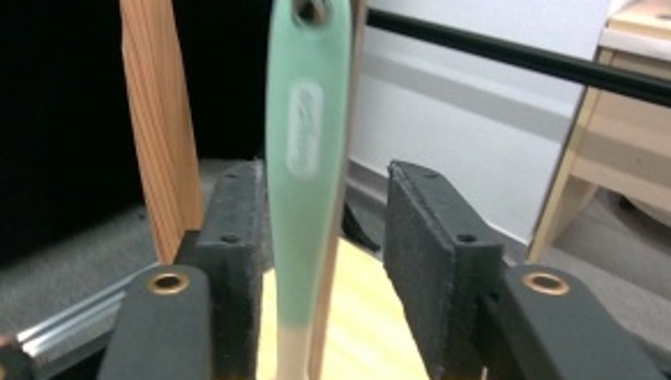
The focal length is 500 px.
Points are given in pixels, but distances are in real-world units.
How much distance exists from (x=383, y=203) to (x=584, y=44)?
2.601ft

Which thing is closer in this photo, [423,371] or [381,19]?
[423,371]

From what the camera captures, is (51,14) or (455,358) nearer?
(455,358)

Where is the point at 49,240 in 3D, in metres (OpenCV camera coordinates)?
(-0.835, 0.149, 1.385)

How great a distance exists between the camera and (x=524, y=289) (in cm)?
6.9

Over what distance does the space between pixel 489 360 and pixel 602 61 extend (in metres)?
1.342

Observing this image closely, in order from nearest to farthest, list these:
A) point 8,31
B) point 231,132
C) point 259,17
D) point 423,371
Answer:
point 423,371 → point 8,31 → point 259,17 → point 231,132

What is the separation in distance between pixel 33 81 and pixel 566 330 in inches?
51.62

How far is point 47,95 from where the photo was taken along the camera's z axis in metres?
1.151

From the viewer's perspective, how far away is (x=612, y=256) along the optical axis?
1.627m

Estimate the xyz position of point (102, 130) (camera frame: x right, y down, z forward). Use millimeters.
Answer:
(-651, -167, 1332)

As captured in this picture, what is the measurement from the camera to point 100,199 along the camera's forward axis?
143.9 cm

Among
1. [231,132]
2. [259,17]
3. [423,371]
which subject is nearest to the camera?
[423,371]

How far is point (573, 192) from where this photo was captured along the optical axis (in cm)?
153.8

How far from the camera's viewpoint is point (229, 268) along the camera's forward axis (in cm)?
7.4

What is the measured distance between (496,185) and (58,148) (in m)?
1.232

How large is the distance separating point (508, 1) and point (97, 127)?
3.722 ft

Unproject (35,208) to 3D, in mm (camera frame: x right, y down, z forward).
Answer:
(-807, 51, 1270)

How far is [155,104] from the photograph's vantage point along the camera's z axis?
13.3 centimetres

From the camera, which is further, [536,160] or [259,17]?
[259,17]

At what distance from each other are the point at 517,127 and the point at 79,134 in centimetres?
118.7

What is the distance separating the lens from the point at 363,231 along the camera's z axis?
5.401 ft

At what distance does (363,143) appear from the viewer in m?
1.798
